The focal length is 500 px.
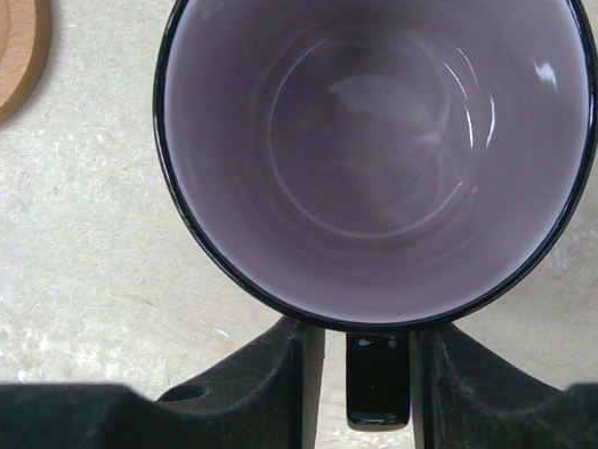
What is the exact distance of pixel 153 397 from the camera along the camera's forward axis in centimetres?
21.2

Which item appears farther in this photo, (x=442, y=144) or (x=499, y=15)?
(x=442, y=144)

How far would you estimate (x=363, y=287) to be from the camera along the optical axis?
0.114 m

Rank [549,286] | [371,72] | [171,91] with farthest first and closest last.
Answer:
1. [549,286]
2. [371,72]
3. [171,91]

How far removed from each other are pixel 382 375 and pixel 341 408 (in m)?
0.099

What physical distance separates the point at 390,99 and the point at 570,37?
3.35 inches

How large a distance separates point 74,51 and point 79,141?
0.032m

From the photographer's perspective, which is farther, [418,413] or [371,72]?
[371,72]

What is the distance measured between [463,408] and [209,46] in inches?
3.46

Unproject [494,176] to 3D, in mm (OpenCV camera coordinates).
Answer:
(54, -13, 130)

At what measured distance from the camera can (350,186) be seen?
17.9 centimetres

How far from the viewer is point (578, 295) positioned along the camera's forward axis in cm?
18.9

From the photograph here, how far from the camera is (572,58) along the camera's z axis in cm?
9.2

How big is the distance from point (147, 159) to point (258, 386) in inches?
5.52

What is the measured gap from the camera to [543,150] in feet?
0.343

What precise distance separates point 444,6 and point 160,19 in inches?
4.30

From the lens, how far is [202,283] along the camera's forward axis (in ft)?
0.666

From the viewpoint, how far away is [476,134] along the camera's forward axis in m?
0.158

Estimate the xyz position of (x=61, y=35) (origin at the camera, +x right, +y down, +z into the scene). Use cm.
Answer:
(-8.5, -6.8, 19.6)

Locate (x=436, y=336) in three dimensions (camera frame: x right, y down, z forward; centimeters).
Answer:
(2.8, 2.3, 9.9)

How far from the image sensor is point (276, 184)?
0.552ft

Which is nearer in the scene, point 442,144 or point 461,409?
point 461,409

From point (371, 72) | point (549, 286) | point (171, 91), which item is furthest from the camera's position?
point (549, 286)
